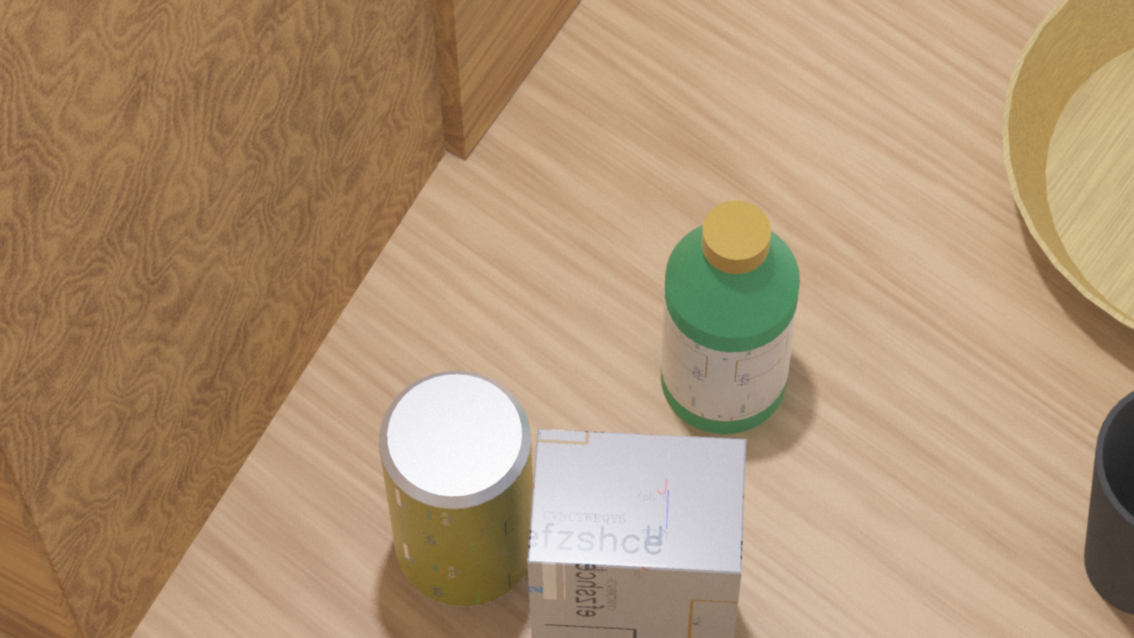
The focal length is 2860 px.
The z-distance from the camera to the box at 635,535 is one hundred seventeen centimetres.
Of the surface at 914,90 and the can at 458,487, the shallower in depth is the can at 458,487.
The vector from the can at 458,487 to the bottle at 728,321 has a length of fifteen centimetres.
